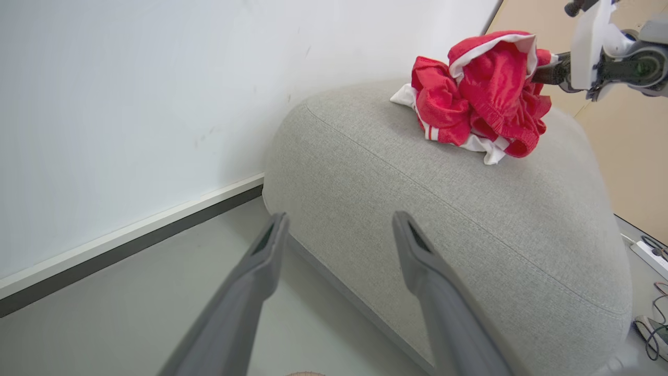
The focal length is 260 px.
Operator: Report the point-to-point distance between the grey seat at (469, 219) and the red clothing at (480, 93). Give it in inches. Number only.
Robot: 6.1
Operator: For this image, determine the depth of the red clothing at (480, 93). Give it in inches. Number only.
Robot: 12.2
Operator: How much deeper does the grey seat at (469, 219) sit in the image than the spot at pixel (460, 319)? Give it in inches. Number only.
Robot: 9.4
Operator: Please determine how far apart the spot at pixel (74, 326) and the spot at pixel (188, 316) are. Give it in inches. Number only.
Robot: 6.3
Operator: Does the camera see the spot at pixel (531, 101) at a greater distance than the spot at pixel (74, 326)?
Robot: nope
